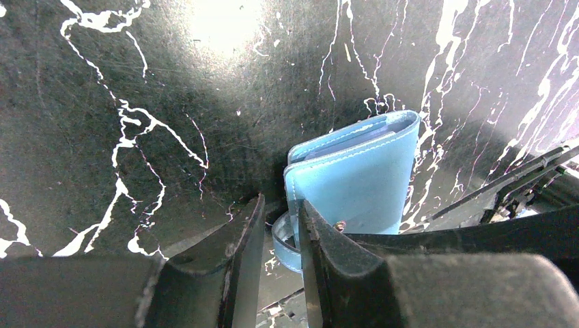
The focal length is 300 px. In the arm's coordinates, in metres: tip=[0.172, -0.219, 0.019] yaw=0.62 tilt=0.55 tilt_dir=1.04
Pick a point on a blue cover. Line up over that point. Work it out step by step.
Blue cover: at (346, 173)
Spot straight below the gripper: (274, 195)
Error right in the image ≈ 0.031 m
Error up in the image ≈ 0.015 m
Image right, in the arm's axes = (cos(yaw), sin(yaw)) = (cos(0.62), sin(0.62)) = (0.814, 0.581)
Image up, in the arm's axes = (-sin(yaw), cos(yaw)) = (-0.581, 0.814)
Move = error right × image right + error up × image up = 0.031 × (0.814, 0.581) + 0.015 × (-0.581, 0.814) = (0.017, 0.030) m
Target = tip + move = (0.172, -0.219) + (0.017, 0.030) = (0.189, -0.189) m
Length of the move = √(0.017² + 0.030²) = 0.034 m
Lined up before the move (within 0.02 m)? 0.034 ≥ 0.02, so no
